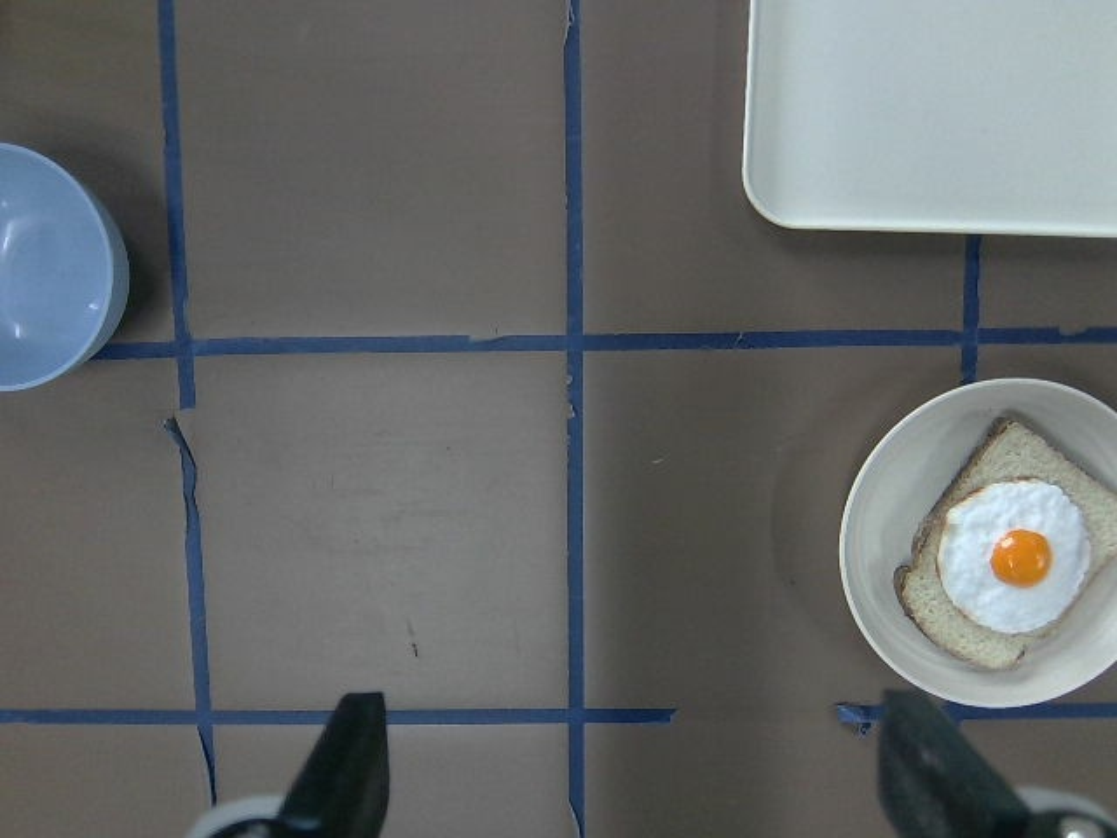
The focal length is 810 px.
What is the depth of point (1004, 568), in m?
0.472
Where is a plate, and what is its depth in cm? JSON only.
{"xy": [913, 463], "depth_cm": 49.3}
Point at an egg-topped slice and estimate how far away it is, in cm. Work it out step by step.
Position in the image: (1014, 549)
Endpoints: (1004, 482), (1023, 631)
Size in pixels = √((1023 − 1004)² + (631 − 482)²) = 150 px
Real size ≈ 9.2 cm
Depth = focal length × real size / size in pixels = 810 × 9.2 / 150 = 49.7 cm
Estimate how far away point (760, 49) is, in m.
0.473
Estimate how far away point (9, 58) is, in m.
0.482
